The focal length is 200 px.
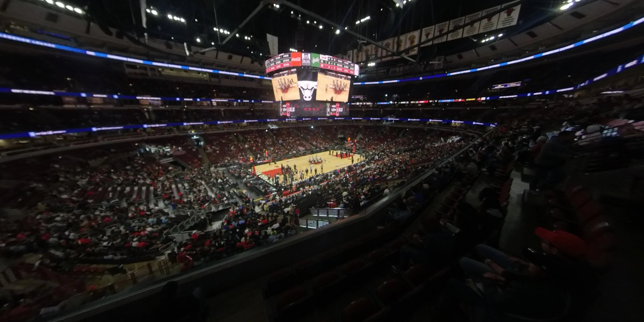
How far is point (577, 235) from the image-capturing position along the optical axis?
2.49 m

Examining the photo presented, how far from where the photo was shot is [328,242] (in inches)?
164

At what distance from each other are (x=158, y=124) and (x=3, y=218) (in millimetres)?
16703

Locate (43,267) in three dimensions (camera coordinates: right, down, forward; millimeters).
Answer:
(-8185, 3133, 5883)

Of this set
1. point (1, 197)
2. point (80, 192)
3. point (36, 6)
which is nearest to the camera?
point (1, 197)

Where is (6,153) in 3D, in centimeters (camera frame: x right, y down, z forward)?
(-1957, -47, 1244)

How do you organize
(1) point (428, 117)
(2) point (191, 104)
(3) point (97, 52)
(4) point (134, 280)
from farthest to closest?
(1) point (428, 117) > (2) point (191, 104) > (3) point (97, 52) > (4) point (134, 280)

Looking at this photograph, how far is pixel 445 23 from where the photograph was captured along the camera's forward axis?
2172 cm

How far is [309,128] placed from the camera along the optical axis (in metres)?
37.3

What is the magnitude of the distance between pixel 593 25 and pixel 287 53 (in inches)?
885

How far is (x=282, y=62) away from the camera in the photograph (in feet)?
65.2

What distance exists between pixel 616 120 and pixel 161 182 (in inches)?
917

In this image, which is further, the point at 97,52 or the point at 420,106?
the point at 420,106

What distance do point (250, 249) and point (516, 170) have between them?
829cm

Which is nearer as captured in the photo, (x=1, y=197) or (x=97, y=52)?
(x=1, y=197)

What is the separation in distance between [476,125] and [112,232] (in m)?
33.1

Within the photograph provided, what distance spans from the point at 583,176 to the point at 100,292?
31.9 ft

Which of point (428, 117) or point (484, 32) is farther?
point (428, 117)

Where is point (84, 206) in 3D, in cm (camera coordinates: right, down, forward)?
(-1218, 231, 1026)

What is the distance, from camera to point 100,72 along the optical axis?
20.4 m

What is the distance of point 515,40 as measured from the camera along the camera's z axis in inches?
776

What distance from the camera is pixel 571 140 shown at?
375 cm

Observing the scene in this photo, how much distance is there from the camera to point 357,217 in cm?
457
